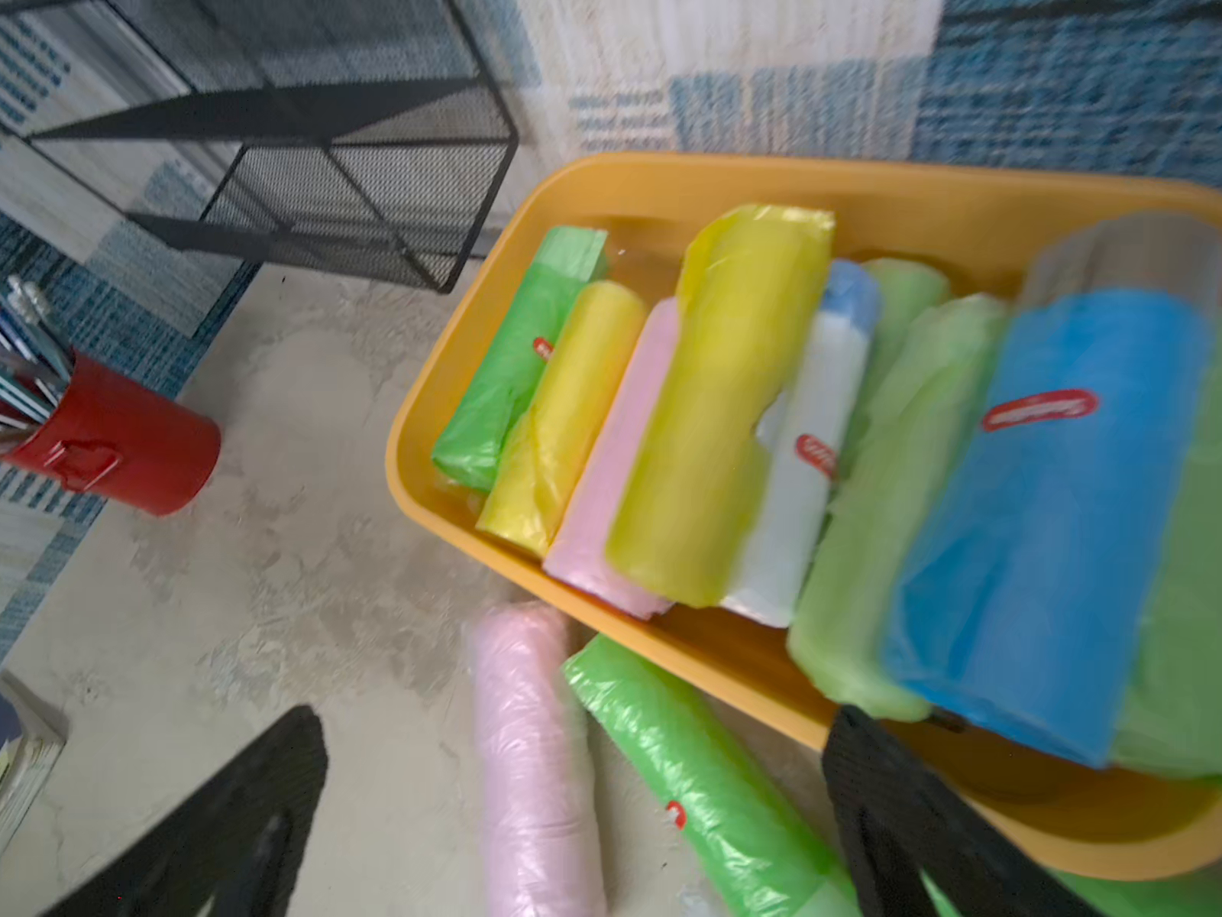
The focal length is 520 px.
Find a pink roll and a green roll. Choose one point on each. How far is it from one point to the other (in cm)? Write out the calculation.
Pink roll: pixel (543, 848), depth ~ 22.0 cm
Green roll: pixel (568, 262), depth ~ 28.6 cm
Offset across the image ~ 25.6 cm
Depth offset = 28.6 - 22.0 = 6.6 cm
Distance = sqrt(offset across the image**2 + depth offset**2) = sqrt(25.6**2 + 6.6**2) = 26.4 cm
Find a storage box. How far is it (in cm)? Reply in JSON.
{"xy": [1097, 823], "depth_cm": 15.4}
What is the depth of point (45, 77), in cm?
45.0
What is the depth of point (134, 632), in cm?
41.4
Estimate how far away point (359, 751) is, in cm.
31.0
